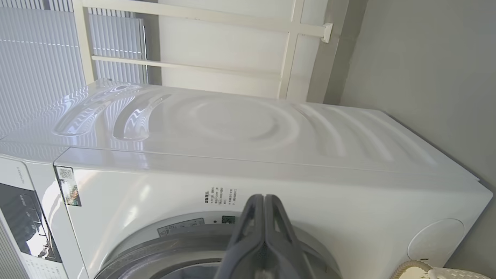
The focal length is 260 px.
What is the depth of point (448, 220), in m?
0.42
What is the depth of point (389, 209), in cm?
40.3
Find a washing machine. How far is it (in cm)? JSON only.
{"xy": [124, 177], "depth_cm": 35.3}
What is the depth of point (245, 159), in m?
0.40
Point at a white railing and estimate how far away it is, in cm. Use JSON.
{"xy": [291, 26], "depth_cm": 101.7}
